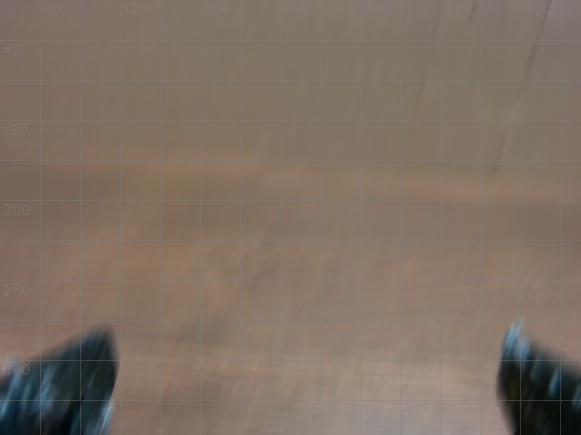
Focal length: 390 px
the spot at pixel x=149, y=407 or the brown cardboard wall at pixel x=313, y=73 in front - the spot at pixel x=149, y=407
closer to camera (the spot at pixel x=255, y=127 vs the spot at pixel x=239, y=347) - the spot at pixel x=239, y=347
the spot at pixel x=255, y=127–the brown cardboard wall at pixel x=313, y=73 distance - 0.12 m
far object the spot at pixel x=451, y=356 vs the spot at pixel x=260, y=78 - the spot at pixel x=260, y=78
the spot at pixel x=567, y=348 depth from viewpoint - 0.31 m
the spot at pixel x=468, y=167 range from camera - 0.61 m
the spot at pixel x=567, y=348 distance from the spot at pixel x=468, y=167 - 0.36 m
